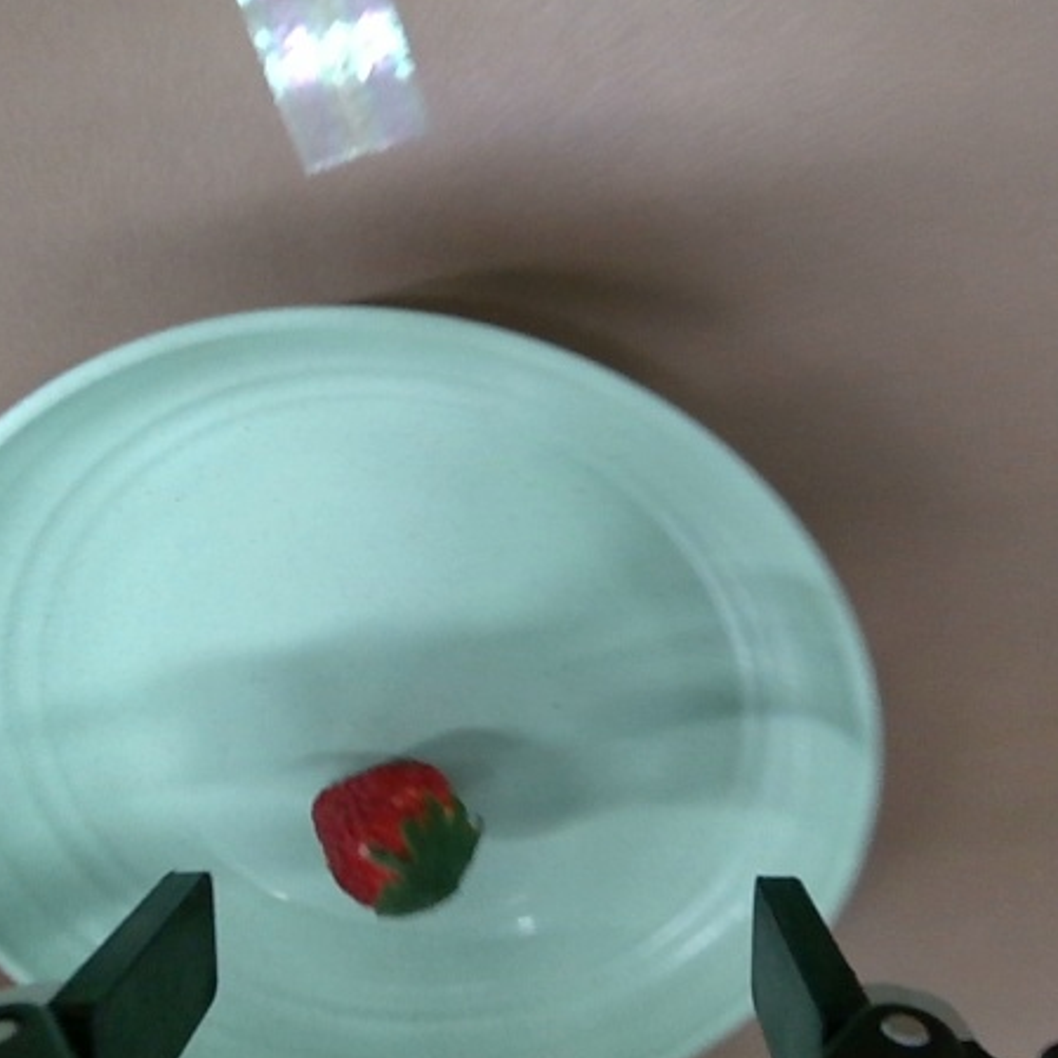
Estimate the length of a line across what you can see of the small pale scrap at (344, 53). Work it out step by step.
Actual size ≈ 2.4 cm
Edge pixels: (270, 81), (404, 31)
Size in pixels = √((404 - 270)² + (81 - 31)²) = 143 px
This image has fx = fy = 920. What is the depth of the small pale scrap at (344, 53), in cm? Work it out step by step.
Distance = focal length × actual size / size in pixels = 920 × 2.4 / 143 = 15.4 cm
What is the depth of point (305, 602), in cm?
18.6
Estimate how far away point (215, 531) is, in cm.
17.9
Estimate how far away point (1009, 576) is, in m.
0.19
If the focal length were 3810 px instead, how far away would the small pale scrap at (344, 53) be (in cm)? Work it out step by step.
Distance = focal length × actual size / size in pixels = 3810 × 2.4 / 143 = 63.9 cm
